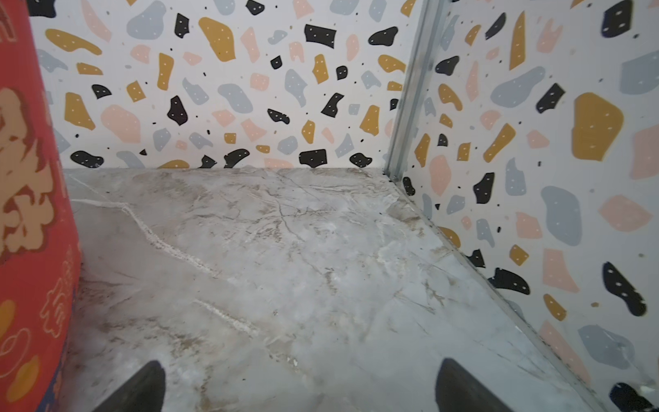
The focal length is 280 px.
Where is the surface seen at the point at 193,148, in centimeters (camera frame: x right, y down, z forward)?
(-24.9, -9.8, 48.0)

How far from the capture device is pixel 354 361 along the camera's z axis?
217 mm

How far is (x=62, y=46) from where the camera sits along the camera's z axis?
0.365 meters

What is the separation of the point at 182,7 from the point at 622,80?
20.18 inches

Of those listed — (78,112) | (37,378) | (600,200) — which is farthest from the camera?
(78,112)

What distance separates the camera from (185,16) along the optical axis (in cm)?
39.4

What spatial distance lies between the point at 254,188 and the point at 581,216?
39.0cm

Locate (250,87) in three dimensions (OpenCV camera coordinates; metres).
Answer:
(-0.137, -0.187, 0.462)

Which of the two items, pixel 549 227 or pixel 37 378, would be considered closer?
pixel 37 378

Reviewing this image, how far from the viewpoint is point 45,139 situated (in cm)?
14.1

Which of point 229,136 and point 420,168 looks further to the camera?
point 420,168

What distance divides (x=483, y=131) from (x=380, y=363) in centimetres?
33.3

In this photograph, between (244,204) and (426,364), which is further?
(244,204)

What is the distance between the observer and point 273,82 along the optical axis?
1.533 feet

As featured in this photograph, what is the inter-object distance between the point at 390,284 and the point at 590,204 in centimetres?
20.4

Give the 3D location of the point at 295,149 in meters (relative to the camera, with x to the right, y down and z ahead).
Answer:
(-0.069, -0.101, 0.533)

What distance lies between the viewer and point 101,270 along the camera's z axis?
250mm

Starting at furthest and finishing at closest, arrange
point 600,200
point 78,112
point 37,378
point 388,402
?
point 78,112 → point 600,200 → point 388,402 → point 37,378

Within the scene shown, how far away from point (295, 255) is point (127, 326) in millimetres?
167

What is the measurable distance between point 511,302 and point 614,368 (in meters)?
0.101

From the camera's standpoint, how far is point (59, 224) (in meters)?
0.156

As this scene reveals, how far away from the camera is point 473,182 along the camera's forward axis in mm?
426

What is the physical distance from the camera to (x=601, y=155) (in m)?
0.289
